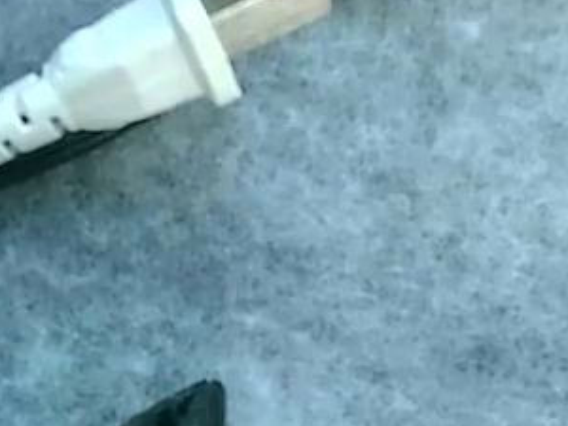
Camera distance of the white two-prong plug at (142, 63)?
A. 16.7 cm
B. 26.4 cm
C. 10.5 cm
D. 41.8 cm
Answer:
C
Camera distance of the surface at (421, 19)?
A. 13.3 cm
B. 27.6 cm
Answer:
A
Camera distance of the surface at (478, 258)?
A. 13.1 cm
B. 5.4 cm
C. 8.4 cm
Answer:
A
